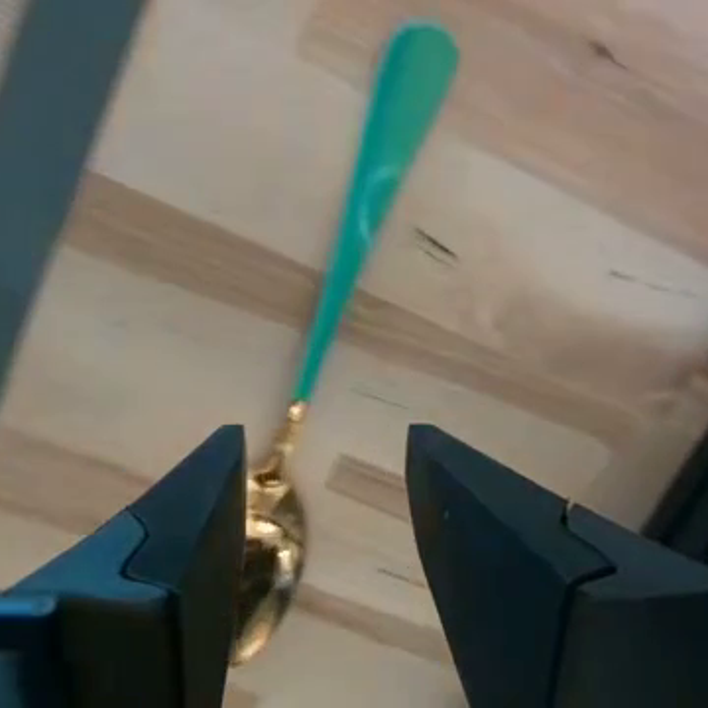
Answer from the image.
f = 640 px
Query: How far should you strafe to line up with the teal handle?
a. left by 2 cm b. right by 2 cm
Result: b.
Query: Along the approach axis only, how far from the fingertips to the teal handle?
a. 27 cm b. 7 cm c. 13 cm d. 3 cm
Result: b.
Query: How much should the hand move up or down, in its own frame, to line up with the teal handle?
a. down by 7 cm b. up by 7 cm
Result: b.
